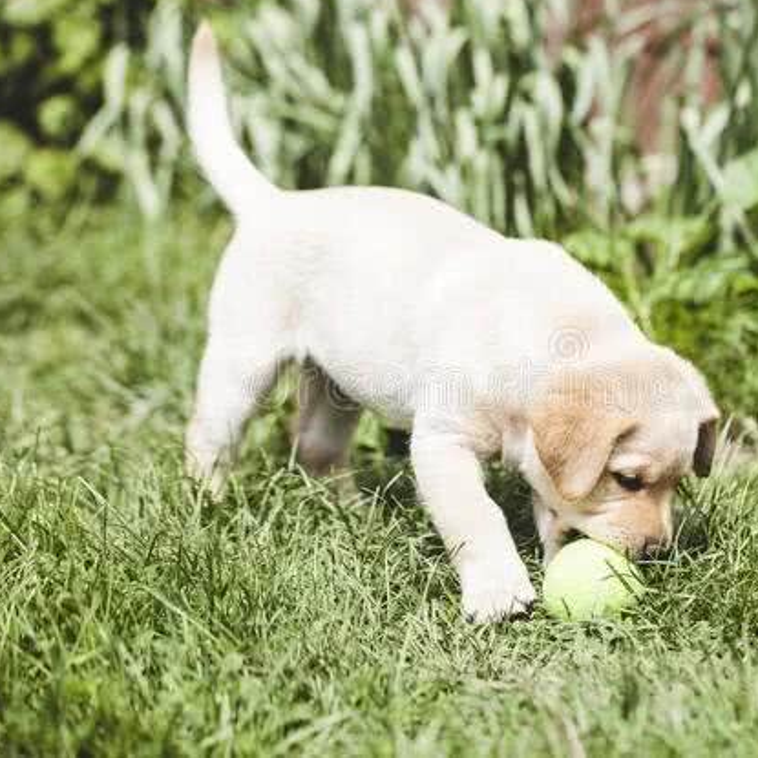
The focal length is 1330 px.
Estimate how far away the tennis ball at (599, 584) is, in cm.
277.3
